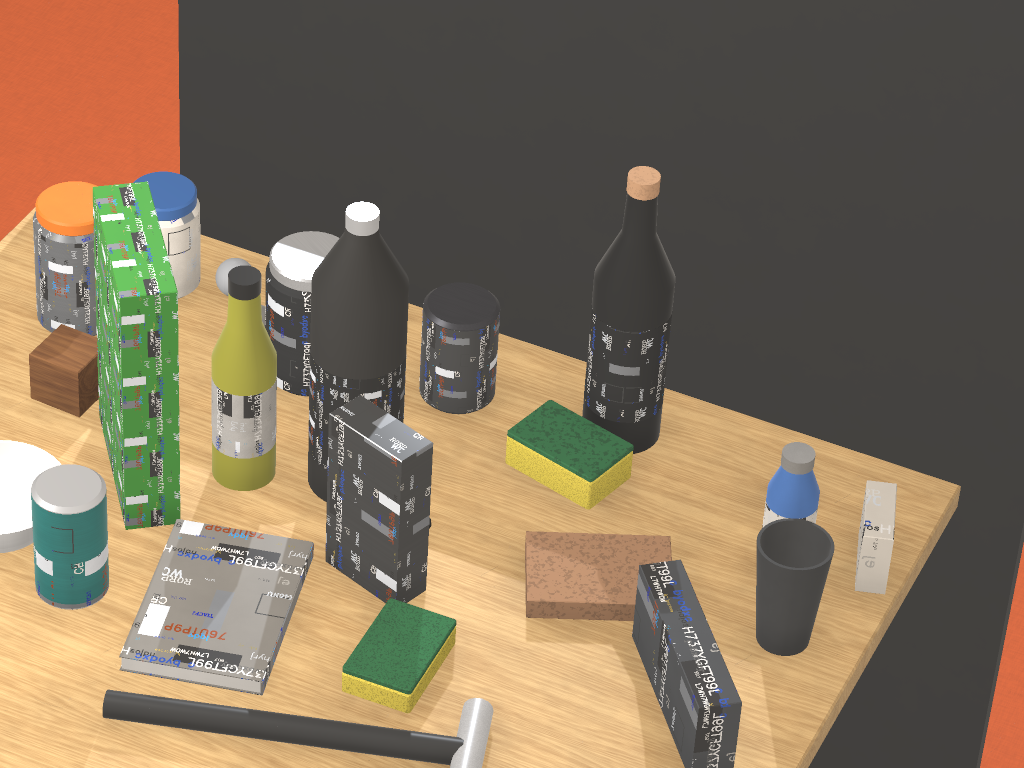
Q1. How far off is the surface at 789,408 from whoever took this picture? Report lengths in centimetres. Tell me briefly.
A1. About 369 cm from the camera.

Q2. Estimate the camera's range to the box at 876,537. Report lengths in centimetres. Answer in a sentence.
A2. The depth is 311 cm.

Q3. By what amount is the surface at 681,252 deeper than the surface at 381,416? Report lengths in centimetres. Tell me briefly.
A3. Around 60 cm, I think.

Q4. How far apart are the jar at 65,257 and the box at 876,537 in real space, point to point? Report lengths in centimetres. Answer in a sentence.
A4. They're about 83 cm apart.

